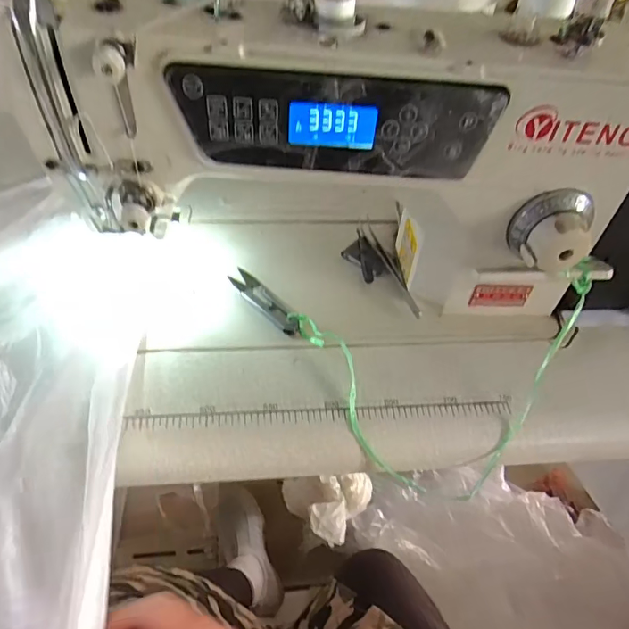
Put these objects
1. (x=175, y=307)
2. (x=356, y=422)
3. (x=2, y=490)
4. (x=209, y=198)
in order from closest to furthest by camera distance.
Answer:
(x=2, y=490)
(x=356, y=422)
(x=175, y=307)
(x=209, y=198)

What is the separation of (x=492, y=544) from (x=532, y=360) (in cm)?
46.2

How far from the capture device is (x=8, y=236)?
1.509ft

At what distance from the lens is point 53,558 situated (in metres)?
0.303

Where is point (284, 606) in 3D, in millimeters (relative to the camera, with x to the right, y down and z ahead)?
(-55, 513, 809)

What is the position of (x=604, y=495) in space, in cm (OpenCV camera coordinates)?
(41.1, 25.8, 66.5)

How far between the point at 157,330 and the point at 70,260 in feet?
0.340

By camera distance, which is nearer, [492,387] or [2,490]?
[2,490]

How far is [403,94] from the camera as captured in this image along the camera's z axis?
1.090 ft

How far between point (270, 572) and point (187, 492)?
0.872ft

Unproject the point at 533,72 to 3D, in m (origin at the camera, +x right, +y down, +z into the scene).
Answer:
(0.136, -0.147, 0.333)

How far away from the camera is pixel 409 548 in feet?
2.428

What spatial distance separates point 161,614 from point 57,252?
0.321 m

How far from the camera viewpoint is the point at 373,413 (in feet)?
1.301

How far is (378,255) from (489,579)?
526mm

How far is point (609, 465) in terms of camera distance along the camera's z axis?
0.671 metres

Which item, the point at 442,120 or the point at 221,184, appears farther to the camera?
the point at 221,184

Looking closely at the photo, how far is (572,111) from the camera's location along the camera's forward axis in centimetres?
34.6

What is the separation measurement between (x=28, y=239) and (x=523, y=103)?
16.14 inches

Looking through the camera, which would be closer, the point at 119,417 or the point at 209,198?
the point at 119,417

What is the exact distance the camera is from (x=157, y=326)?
44.3 centimetres

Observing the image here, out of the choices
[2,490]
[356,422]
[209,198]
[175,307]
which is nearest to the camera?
[2,490]

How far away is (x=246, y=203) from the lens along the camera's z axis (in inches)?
22.45
